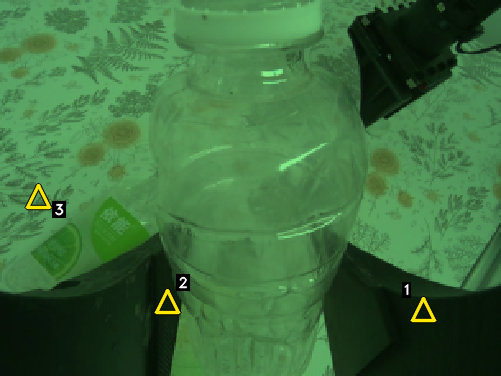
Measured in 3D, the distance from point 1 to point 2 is 88 mm.
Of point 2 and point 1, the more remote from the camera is point 2.
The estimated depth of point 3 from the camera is 310 mm.
